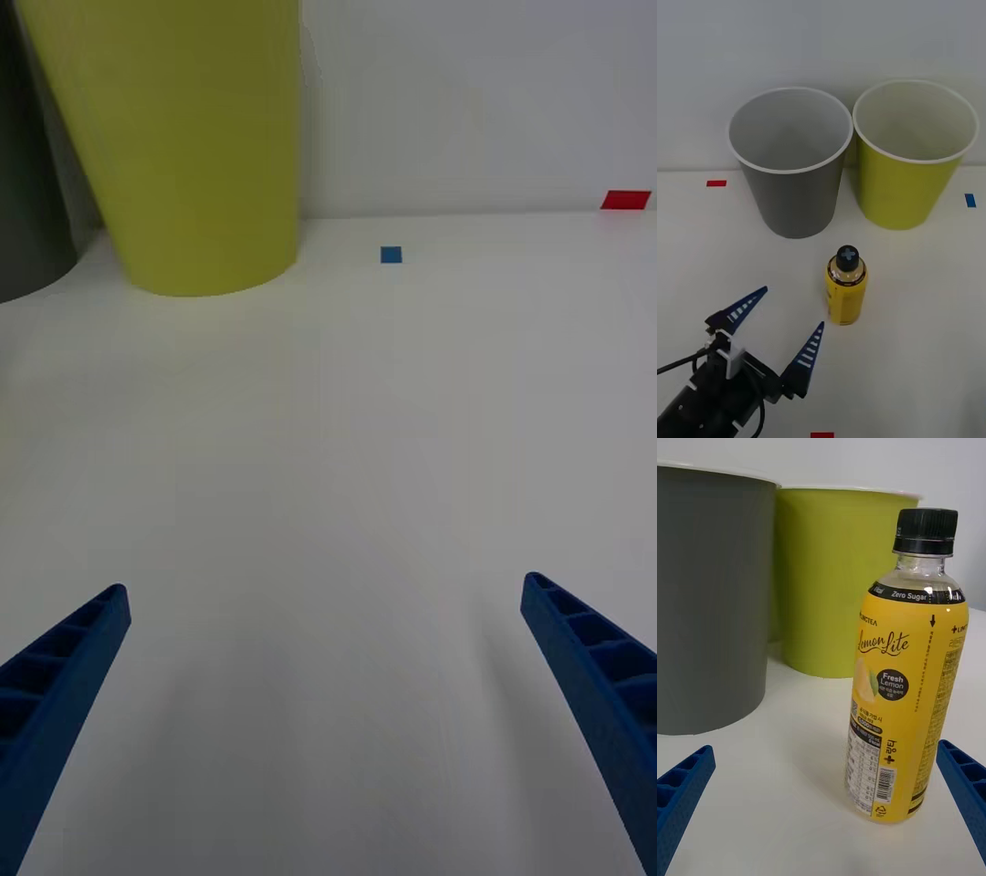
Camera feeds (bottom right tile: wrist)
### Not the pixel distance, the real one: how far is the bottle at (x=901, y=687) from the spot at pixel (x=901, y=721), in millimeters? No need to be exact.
23 mm

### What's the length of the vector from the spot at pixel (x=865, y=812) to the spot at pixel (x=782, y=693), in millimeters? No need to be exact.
194 mm

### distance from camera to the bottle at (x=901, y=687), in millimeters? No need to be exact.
168 mm

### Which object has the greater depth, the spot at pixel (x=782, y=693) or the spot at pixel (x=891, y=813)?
The spot at pixel (x=782, y=693)

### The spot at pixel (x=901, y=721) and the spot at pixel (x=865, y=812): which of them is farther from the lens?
The spot at pixel (x=865, y=812)

